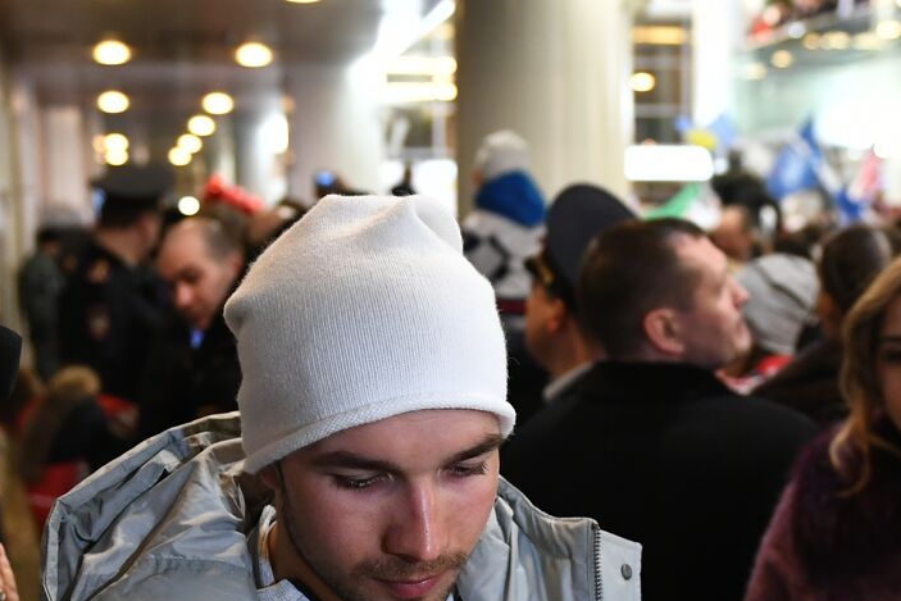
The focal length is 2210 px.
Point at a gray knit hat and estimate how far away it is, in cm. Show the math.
Pixel: (363, 326)
Edges: (241, 383), (478, 274)
Size in pixels = √((478 - 241)² + (383 - 274)²) = 261 px
Physical size ≈ 18.9 cm
Distance = focal length · physical size / size in pixels = 2210 · 18.9 / 261 = 160.0 cm
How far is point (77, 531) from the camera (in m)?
1.623
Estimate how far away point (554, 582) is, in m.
1.718
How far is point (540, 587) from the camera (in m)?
1.719
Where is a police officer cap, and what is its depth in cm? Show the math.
Pixel: (577, 232)
Edges: (551, 290), (597, 187)
Size in pixels = √((597 - 551)² + (290 - 187)²) = 113 px
Physical size ≈ 18.4 cm
Distance = focal length · physical size / size in pixels = 2210 · 18.4 / 113 = 359.9 cm
